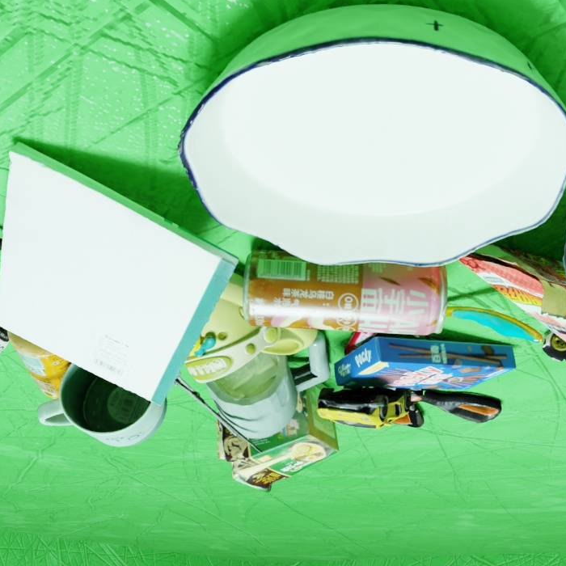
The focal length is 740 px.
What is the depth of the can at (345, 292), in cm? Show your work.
Opposite edges: (243, 286), (446, 300)
True size ≈ 15.2 cm
Size in pixels = √((446 − 243)² + (300 − 286)²) = 203 px
Distance = focal length × true size / size in pixels = 740 × 15.2 / 203 = 55.4 cm
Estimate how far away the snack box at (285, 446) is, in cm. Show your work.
Opposite edges: (228, 462), (333, 423)
True size ≈ 12.6 cm
Size in pixels = √((333 − 228)² + (462 − 423)²) = 112 px
Distance = focal length × true size / size in pixels = 740 × 12.6 / 112 = 83.2 cm
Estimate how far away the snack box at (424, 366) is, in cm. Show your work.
Opposite edges: (338, 360), (513, 369)
True size ≈ 16.9 cm
Size in pixels = √((513 − 338)² + (369 − 360)²) = 175 px
Distance = focal length × true size / size in pixels = 740 × 16.9 / 175 = 71.5 cm
